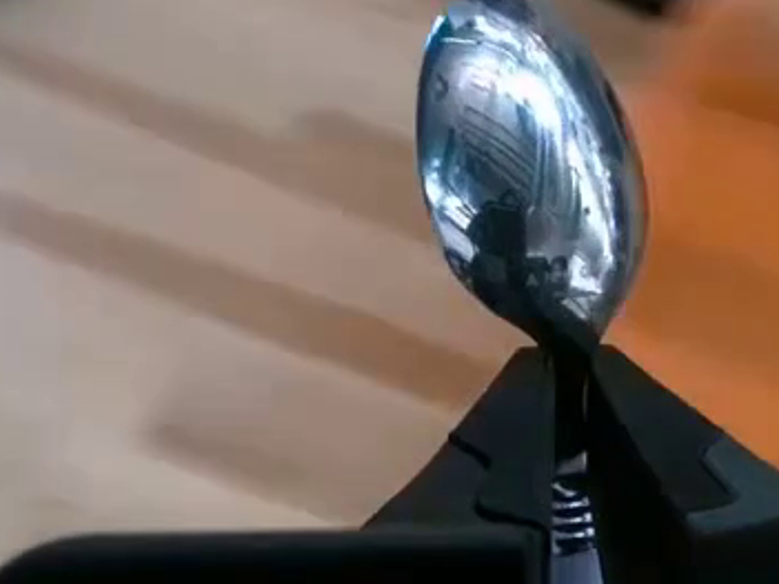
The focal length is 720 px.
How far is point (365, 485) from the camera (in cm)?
21.9
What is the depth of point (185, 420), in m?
0.212
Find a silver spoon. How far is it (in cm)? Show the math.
Position in the image: (531, 165)
Edges: (471, 289), (644, 227)
Apparent span = sqrt((644 - 471)^2 + (289 - 227)^2) = 184 px
Real span: about 2.5 cm
Depth = focal length * real span / apparent span = 720 * 2.5 / 184 = 9.8 cm
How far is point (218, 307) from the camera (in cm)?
21.5
